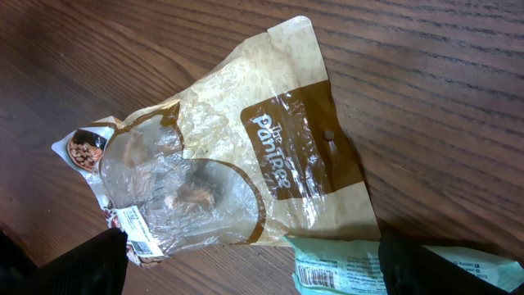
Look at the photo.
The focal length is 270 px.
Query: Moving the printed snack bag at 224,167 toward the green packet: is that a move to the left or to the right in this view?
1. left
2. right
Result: 2
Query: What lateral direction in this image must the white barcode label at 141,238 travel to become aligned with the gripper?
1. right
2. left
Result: 1
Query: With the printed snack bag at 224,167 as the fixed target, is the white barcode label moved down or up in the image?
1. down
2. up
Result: 2
